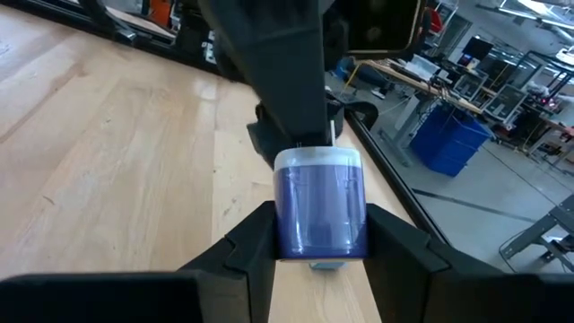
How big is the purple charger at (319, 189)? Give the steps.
True size ≈ 3.3 cm
Endpoints: (318, 147), (322, 260)
Size in pixels = √((322 - 318)² + (260 - 147)²) = 113 px
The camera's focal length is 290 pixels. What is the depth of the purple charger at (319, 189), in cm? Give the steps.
Depth = focal length · true size / size in pixels = 290 · 3.3 / 113 = 8.5 cm
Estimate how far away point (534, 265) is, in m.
2.39
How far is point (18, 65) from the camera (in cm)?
34.8
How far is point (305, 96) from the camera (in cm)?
9.0
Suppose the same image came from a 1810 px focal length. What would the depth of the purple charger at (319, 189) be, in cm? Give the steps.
Depth = focal length · true size / size in pixels = 1810 · 3.3 / 113 = 52.9 cm
